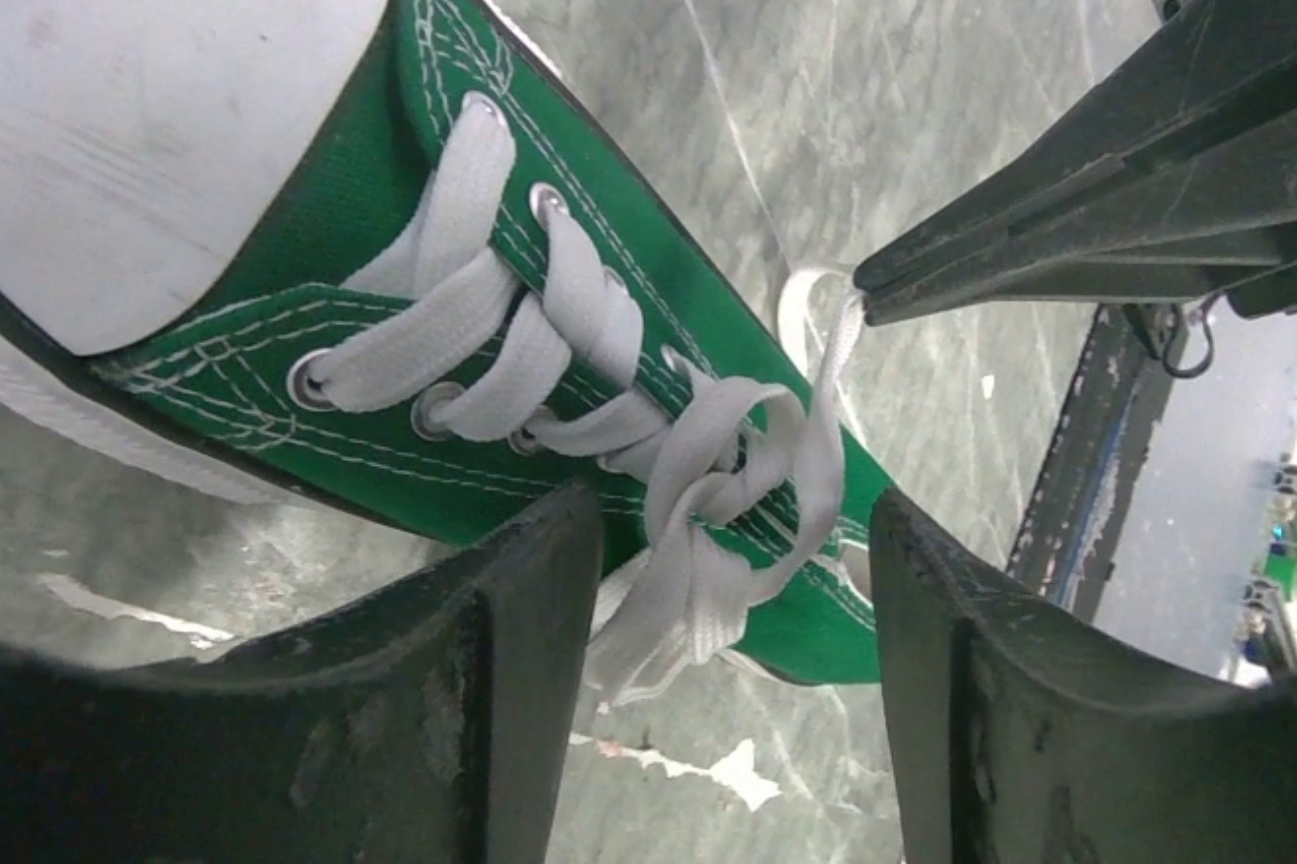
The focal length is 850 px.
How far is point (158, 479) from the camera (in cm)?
13.8
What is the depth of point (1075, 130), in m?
0.141
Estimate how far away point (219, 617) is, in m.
0.148
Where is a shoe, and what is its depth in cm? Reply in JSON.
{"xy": [321, 274], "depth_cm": 11.3}
